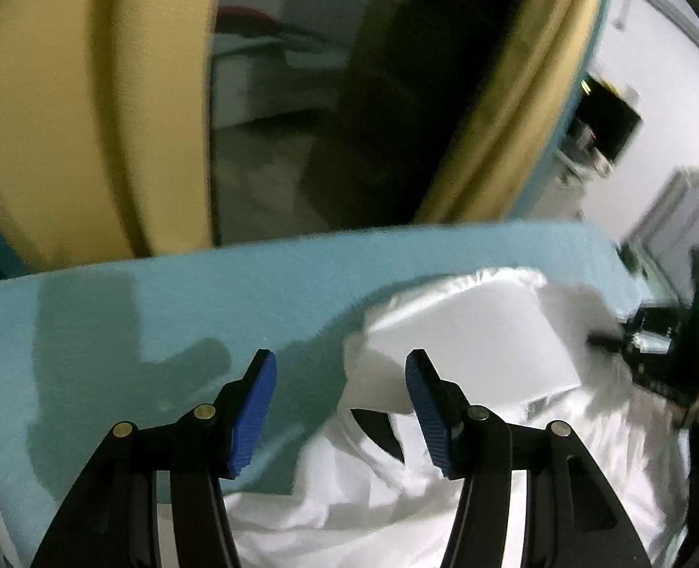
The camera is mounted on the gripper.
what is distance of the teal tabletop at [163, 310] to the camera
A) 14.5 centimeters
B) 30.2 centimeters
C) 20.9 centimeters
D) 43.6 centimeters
A) 14.5 centimeters
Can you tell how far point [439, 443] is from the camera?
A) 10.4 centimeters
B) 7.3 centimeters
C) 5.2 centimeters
B) 7.3 centimeters
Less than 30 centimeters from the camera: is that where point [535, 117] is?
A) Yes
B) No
B) No
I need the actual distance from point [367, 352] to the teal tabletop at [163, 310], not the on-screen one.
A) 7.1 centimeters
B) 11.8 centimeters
B) 11.8 centimeters
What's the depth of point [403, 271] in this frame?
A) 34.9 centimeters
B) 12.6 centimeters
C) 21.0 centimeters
C) 21.0 centimeters
